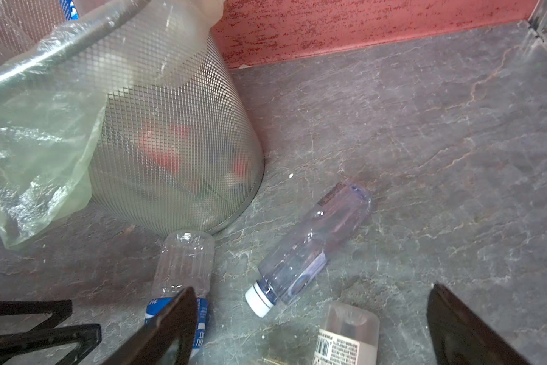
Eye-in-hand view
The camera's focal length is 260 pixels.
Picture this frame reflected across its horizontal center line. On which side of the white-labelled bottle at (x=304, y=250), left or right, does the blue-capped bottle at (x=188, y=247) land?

left

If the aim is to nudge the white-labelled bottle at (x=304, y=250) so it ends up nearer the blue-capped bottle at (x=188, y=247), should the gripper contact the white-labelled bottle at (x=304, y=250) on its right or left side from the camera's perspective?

right

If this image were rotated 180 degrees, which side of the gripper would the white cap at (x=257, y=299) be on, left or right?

right

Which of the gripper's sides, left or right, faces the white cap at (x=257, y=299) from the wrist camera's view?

left

